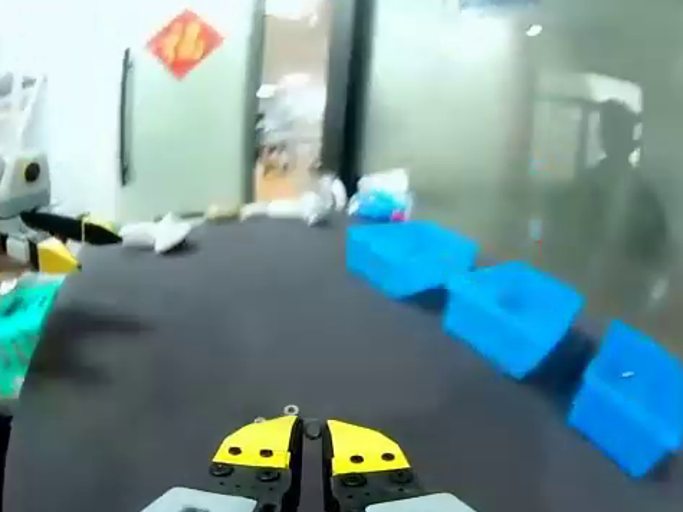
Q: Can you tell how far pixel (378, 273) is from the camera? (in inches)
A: Maybe 14.9 in.
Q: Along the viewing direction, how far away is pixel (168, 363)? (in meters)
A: About 0.212 m.
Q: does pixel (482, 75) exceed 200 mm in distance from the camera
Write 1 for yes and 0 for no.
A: 1
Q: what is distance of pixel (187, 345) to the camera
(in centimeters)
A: Its depth is about 23.6 cm.
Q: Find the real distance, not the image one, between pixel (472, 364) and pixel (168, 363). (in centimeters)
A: roughly 26.9 cm
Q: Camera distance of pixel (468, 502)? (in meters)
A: That's 0.126 m.
